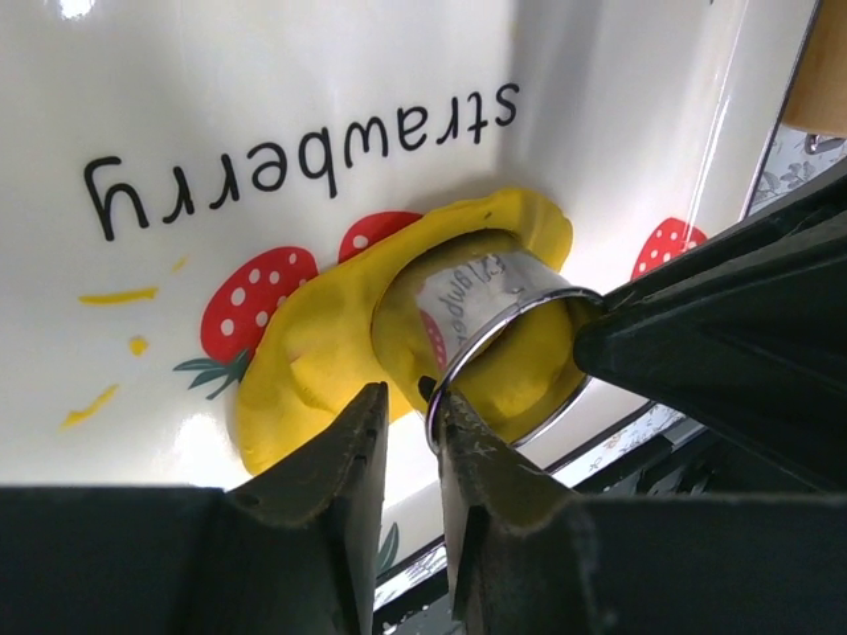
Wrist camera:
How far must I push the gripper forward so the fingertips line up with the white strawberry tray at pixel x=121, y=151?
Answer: 1.0 cm.
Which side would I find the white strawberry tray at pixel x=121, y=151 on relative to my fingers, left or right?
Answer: Left.
